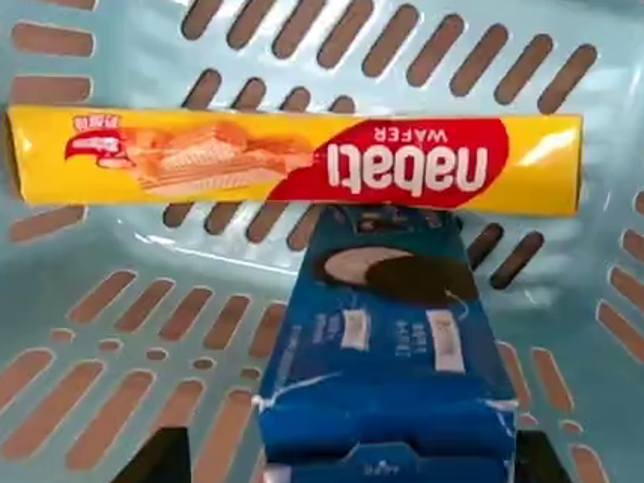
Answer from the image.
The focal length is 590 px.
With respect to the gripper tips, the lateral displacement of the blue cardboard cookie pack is 0.9 centimeters right.
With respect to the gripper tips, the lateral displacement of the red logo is 1.4 centimeters right.
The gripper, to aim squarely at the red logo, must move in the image up.
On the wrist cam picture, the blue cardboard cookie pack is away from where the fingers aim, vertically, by 1.7 centimeters up.
